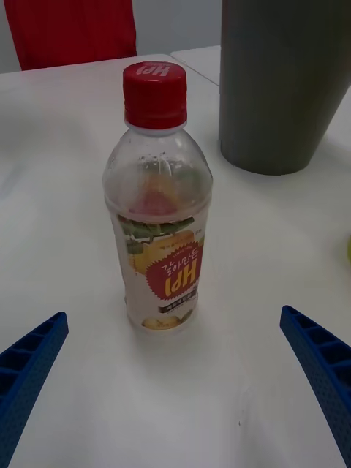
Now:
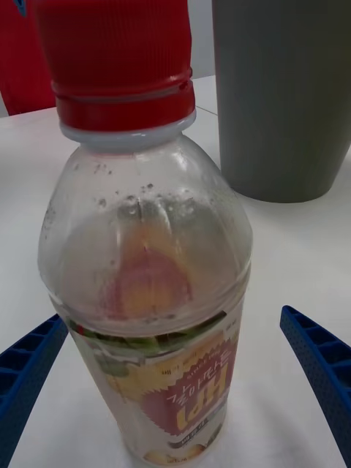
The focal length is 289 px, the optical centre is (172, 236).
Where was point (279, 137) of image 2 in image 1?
[265, 120]
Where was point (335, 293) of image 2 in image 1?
[288, 244]
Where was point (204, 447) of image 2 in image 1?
[180, 320]
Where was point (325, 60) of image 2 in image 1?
[305, 61]
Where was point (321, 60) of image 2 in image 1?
[301, 61]
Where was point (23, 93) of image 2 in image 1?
[40, 47]
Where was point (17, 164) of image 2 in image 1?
[40, 120]
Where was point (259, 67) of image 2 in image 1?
[254, 61]
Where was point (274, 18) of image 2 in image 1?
[267, 24]
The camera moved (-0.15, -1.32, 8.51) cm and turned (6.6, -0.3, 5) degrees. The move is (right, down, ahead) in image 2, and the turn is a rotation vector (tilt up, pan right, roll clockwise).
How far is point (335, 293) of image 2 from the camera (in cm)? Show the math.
Same point in image 1: (288, 244)
Lens distortion: small
Corrected for the turn = (288, 244) rotated by (-6.6, 0.3, -5) degrees = (292, 267)
Parallax in x = 292 - 335 = -43 px
Pixels from centre = 292 - 172 = 120 px
Depth = (focal length × move right - pixels from centre × move ahead) / parallax = (289 × (-0.15) - 120 × 8.51) / (-43) = (-43.35 - 1021.2) / (-43) = -1064.55 / (-43) = 24.8 cm
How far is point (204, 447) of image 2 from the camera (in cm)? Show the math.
Same point in image 1: (180, 320)
Lens distortion: too large to triangulate
Depth ≈ 15.2 cm
